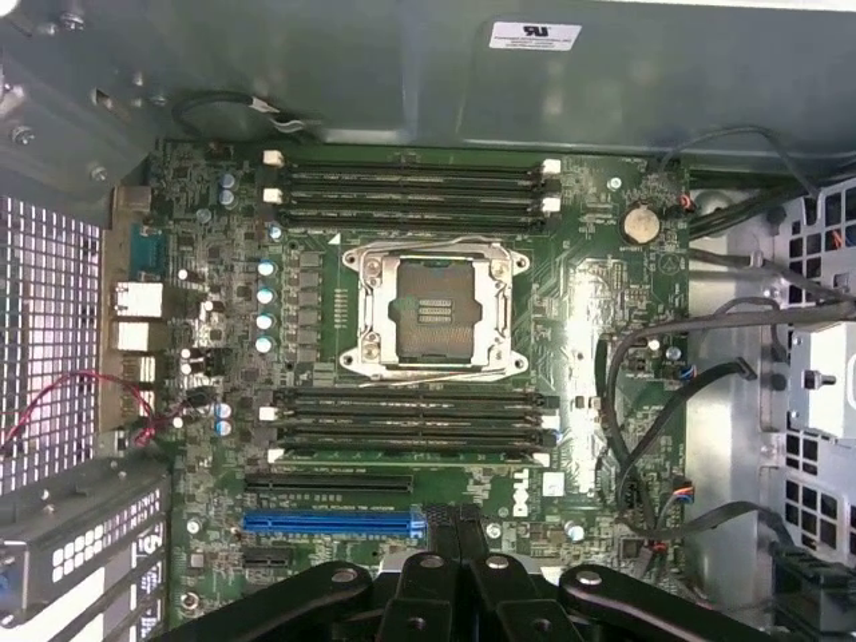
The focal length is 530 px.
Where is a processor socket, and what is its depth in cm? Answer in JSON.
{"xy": [435, 300], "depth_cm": 29.2}
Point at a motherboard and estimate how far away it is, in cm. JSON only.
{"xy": [376, 355], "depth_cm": 28.9}
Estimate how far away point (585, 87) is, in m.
0.225
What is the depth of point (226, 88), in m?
0.235
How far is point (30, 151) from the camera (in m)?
0.186
